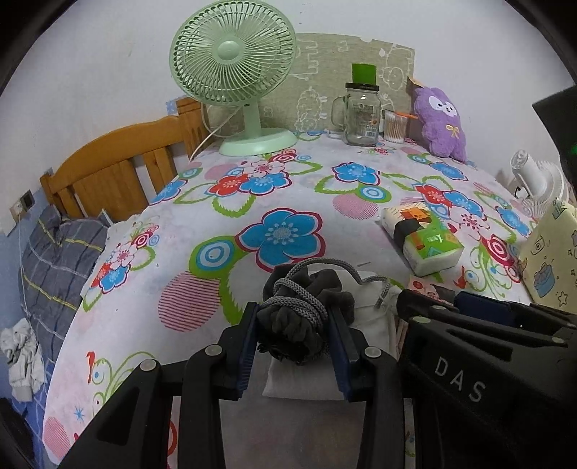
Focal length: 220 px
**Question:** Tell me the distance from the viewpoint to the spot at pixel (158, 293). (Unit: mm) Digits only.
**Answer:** 167

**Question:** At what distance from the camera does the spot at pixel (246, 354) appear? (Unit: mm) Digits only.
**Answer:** 79

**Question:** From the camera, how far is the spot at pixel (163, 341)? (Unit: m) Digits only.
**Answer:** 0.134

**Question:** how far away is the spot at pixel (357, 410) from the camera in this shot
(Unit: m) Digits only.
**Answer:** 0.098

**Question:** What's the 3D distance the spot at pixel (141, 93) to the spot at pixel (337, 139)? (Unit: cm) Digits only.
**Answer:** 57.7

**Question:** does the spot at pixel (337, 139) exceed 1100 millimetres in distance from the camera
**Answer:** No

